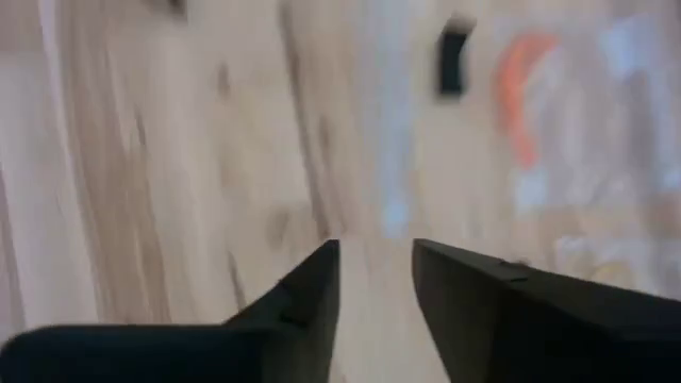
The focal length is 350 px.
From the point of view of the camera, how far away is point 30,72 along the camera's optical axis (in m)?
0.259

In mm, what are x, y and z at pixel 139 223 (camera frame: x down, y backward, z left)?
(23, -260, 153)

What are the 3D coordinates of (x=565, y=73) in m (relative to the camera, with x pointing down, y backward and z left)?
(-0.101, -0.289, -0.189)

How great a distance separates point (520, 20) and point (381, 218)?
0.206 m

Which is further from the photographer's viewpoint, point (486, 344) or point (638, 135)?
point (638, 135)

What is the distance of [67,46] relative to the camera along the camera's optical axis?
0.262 metres

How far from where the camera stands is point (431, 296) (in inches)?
3.70

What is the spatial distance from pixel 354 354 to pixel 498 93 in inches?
9.48

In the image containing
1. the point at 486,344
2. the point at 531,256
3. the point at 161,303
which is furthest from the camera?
the point at 531,256

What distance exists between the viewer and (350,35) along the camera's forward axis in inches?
10.96

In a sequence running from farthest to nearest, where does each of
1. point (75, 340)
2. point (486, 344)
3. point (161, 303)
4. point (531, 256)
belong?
1. point (531, 256)
2. point (161, 303)
3. point (486, 344)
4. point (75, 340)

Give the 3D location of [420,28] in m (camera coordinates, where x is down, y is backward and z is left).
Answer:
(-0.136, -0.283, -0.065)

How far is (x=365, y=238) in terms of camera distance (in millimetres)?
272

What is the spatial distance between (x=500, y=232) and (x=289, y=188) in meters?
0.174

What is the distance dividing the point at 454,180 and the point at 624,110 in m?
0.161

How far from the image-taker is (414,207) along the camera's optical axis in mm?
276

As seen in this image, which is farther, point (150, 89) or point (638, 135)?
point (638, 135)

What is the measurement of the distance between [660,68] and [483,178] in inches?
7.34

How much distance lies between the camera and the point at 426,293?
97 mm

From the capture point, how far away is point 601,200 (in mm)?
287

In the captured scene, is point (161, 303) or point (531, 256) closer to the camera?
point (161, 303)

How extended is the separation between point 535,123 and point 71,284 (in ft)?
1.261

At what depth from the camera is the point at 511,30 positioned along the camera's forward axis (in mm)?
288
